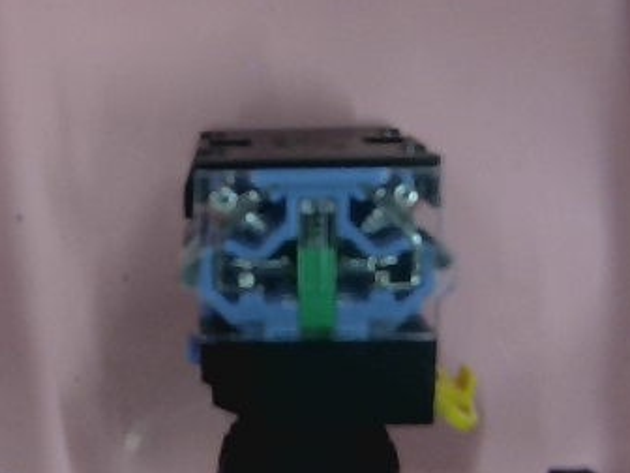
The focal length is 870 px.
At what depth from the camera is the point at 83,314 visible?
14.6 cm

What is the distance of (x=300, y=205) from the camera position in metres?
0.12

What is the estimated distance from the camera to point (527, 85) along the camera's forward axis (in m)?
0.14

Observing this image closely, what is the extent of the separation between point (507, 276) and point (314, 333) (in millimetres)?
46

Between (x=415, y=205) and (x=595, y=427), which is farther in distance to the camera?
(x=595, y=427)

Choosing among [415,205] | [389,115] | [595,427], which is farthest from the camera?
[595,427]

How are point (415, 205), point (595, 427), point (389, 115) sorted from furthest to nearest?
1. point (595, 427)
2. point (389, 115)
3. point (415, 205)

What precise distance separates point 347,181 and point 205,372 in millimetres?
34

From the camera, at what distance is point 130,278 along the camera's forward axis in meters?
0.14

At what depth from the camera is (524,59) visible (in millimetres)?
140

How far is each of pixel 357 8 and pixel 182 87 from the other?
30mm

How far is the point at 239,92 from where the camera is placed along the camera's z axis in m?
0.14

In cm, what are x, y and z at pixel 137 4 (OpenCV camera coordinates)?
(-2.7, -3.6, 13.1)

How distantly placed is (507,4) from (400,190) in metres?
0.04

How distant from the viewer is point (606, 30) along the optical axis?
14.0 centimetres

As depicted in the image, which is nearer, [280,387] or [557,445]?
[280,387]

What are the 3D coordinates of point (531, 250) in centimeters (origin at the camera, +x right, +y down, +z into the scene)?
(3.5, 0.2, 15.0)

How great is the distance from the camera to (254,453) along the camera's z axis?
126 millimetres

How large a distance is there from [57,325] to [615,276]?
94 millimetres

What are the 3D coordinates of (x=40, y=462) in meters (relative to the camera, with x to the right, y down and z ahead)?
(-0.049, 0.041, 0.154)

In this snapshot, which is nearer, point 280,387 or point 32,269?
point 280,387

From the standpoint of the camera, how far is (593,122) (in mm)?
144

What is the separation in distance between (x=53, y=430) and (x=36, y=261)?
3.2cm
